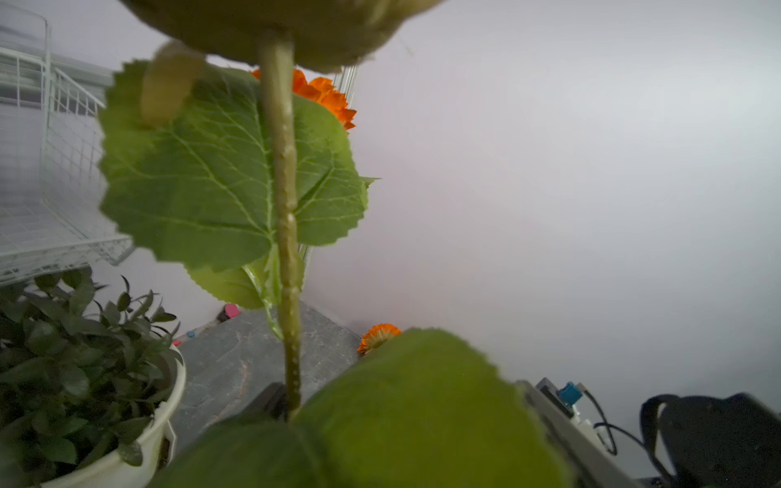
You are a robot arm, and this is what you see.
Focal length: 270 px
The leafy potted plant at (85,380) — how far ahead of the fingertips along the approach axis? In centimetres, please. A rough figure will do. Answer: 8
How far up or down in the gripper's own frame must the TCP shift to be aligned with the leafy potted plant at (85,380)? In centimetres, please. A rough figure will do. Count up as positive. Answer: -10
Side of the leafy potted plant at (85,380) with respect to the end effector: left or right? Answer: left
